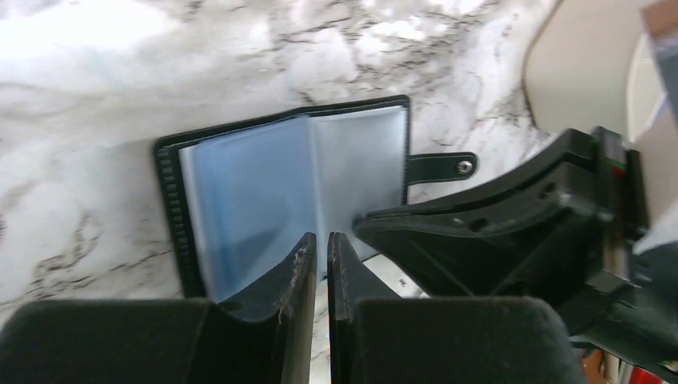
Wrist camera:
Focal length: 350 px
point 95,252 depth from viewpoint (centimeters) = 13.6
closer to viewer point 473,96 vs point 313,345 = point 313,345
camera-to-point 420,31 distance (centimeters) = 21.6
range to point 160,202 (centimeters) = 14.7
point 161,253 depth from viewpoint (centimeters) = 15.2
